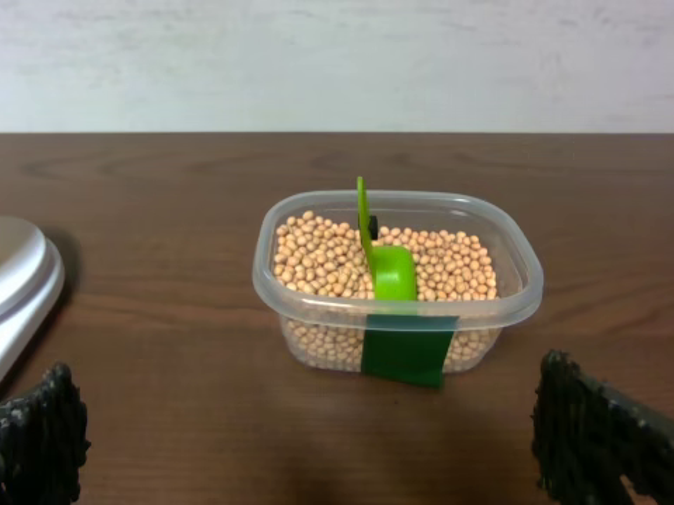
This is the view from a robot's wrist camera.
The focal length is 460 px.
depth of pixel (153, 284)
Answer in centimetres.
It's roughly 34 cm from the lens.
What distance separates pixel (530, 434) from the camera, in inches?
About 10 in from the camera.
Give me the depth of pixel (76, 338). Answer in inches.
Estimated at 12 in.
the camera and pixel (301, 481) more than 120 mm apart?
yes
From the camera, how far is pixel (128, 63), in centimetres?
I'd estimate 52 cm.
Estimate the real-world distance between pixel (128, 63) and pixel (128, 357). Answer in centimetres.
They're about 39 cm apart.
